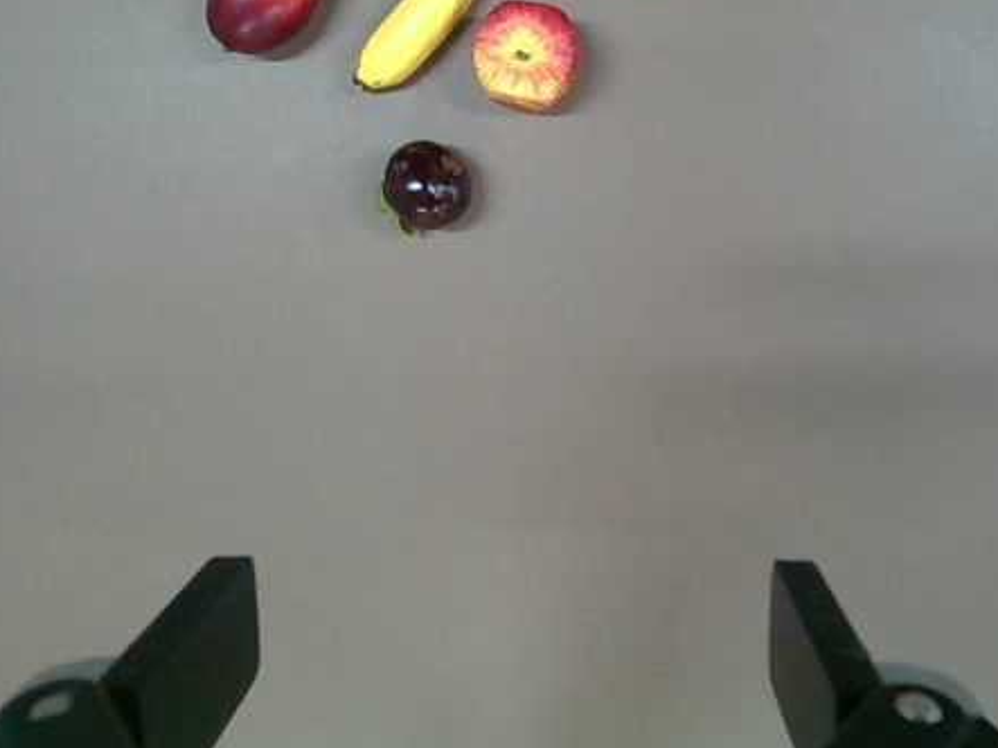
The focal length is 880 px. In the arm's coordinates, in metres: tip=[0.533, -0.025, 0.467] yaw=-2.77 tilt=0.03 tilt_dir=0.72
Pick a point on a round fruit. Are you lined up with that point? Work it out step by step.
Round fruit: pixel (429, 181)
Spot straight below the gripper: (574, 296)
Gap right in the picture ≈ -0.093 m
Gap up in the picture ≈ 0.084 m
Picture right, in the arm's axes = (cos(yaw), sin(yaw)) = (cos(-2.77), sin(-2.77)) = (-0.932, -0.363)
Picture up, in the arm's axes = (-sin(yaw), cos(yaw)) = (0.363, -0.932)
Move = gap right × picture right + gap up × picture up = -0.093 × (-0.932, -0.363) + 0.084 × (0.363, -0.932) = (0.117, -0.045) m
New position = tip + move = (0.533, -0.025) + (0.117, -0.045) = (0.650, -0.070) m
Length of the move = √(0.117² + (-0.045)²) = 0.125 m
Lined up (within 0.02 m)? 0.125 ≥ 0.02, so no
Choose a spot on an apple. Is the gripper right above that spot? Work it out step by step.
Apple: pixel (528, 46)
Spot straight below the gripper: (574, 296)
Gap right in the picture ≈ -0.025 m
Gap up in the picture ≈ 0.168 m
Picture right, in the arm's axes = (cos(yaw), sin(yaw)) = (cos(-2.77), sin(-2.77)) = (-0.932, -0.363)
Picture up, in the arm's axes = (-sin(yaw), cos(yaw)) = (0.363, -0.932)
Move = gap right × picture right + gap up × picture up = -0.025 × (-0.932, -0.363) + 0.168 × (0.363, -0.932) = (0.084, -0.148) m
New position = tip + move = (0.533, -0.025) + (0.084, -0.148) = (0.617, -0.173) m
Length of the move = √(0.084² + (-0.148)²) = 0.170 m
Lined up (within 0.02 m)? 0.170 ≥ 0.02, so no
